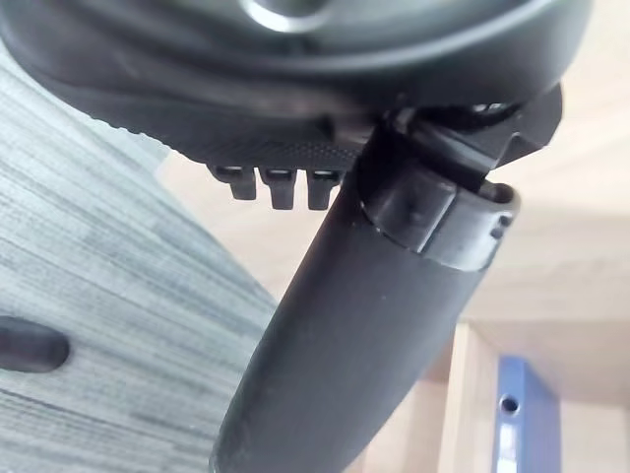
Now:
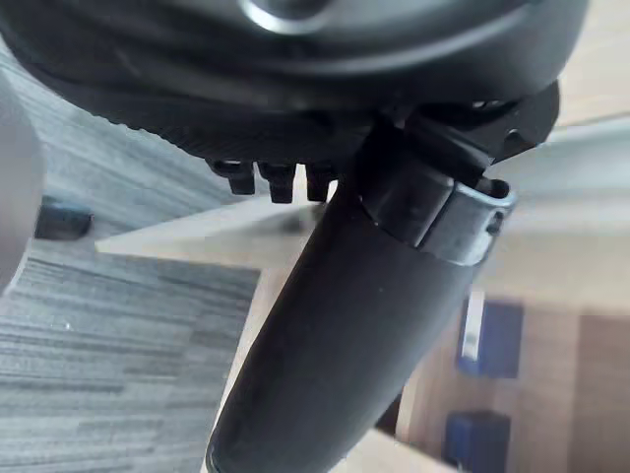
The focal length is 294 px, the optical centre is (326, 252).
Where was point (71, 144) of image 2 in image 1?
[76, 264]
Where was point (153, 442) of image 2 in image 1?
out of view
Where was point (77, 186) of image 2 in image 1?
[69, 307]
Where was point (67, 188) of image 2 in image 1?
[58, 309]
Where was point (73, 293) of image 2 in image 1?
[30, 430]
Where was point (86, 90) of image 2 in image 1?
on the gripper
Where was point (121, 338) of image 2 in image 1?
out of view
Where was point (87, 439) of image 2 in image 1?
out of view
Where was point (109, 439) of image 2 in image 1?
out of view
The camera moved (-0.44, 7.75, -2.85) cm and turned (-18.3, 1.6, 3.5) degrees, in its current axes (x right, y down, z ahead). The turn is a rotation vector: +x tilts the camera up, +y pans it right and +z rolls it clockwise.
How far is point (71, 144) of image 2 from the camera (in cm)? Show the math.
Match in image 1: (76, 264)
Lens distortion: small
With the camera's turn undone = (76, 264) rotated by (18.3, -1.6, -3.5) degrees = (52, 184)
Shift in y = 184 − 144 = 40 px
Pixels from centre = 184 − 252 = -68 px
Depth = (focal length × move down − pixels from centre × move ahead) ÷ shift = (294 × 7.75 − (-68) × (-2.85)) ÷ 40 = (2278.5 − 193.8) ÷ 40 = 2084.7 ÷ 40 = 52.1 cm
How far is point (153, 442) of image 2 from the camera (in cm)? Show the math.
Match in image 1: out of view, so can't triangulate
Estimated depth ≈ 61.4 cm
